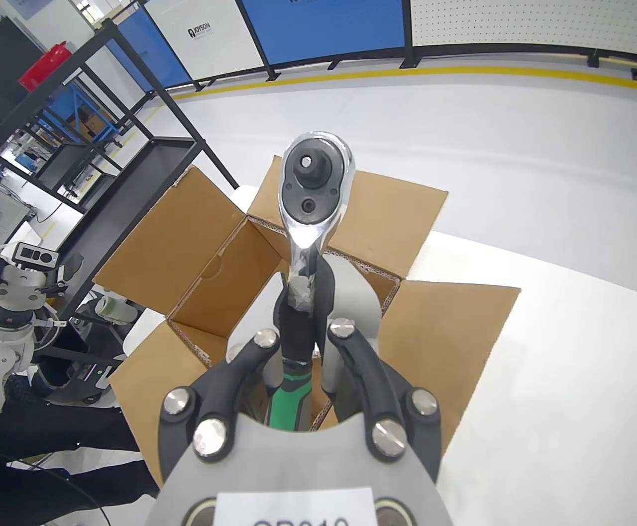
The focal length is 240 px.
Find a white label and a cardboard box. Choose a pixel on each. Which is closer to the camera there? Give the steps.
White label: at (326, 506), depth ~ 4.6 cm
Cardboard box: at (197, 260), depth ~ 41.4 cm
Depths: 4.6 < 41.4
Closer to the camera: white label
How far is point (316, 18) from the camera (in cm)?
175.6
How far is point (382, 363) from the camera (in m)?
0.07
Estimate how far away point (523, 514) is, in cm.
26.5
